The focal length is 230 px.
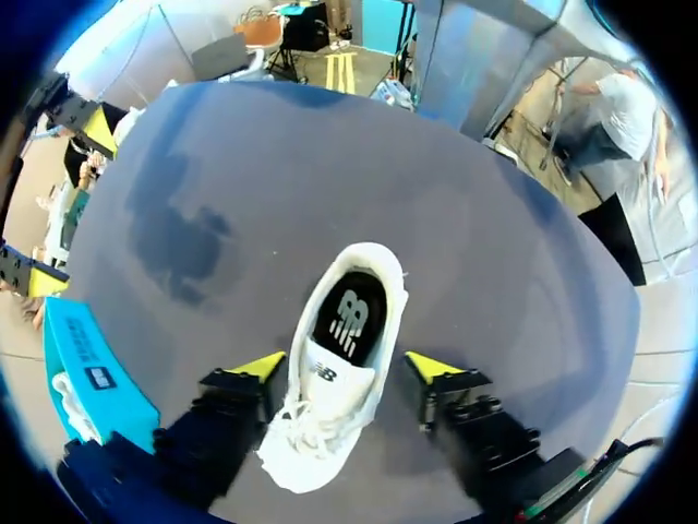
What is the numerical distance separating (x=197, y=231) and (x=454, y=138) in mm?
425

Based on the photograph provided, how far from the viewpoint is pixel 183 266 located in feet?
0.901

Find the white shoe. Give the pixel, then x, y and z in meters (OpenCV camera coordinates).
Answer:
[333,384], at (-0.010, 0.082, 0.147)

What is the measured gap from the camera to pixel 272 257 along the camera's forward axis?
272mm

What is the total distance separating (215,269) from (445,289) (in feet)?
0.965

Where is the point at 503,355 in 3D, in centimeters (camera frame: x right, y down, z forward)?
(20.4, 11.5, 23.5)

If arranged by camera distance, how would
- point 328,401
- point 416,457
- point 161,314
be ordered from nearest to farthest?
point 328,401 → point 416,457 → point 161,314

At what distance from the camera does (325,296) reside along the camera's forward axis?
18.2 centimetres

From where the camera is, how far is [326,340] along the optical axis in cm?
21.5

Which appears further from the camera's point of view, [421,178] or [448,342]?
[421,178]

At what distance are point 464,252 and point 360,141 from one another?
0.215 metres

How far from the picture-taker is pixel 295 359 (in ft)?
0.522

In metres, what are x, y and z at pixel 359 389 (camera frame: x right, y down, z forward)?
(0.008, 0.085, 0.145)

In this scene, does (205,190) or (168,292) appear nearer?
(168,292)

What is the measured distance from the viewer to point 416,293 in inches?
10.15

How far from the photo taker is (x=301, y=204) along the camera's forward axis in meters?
0.286

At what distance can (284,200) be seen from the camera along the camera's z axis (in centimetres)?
28.8

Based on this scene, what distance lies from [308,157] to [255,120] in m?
0.150
